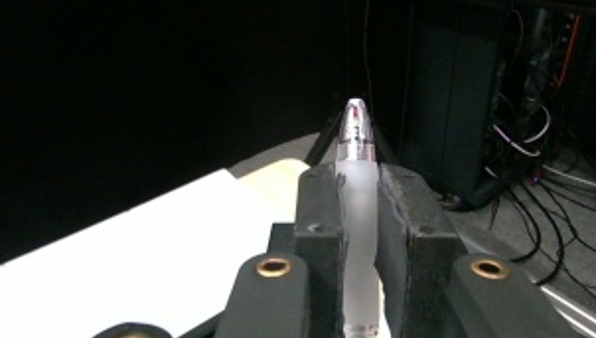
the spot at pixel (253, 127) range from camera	1.24 m.
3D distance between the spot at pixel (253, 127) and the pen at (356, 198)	1.16 m.
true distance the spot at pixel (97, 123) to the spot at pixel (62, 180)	0.14 m.
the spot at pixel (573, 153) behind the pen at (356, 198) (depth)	1.49 m.
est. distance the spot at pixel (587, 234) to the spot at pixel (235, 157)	1.09 m.
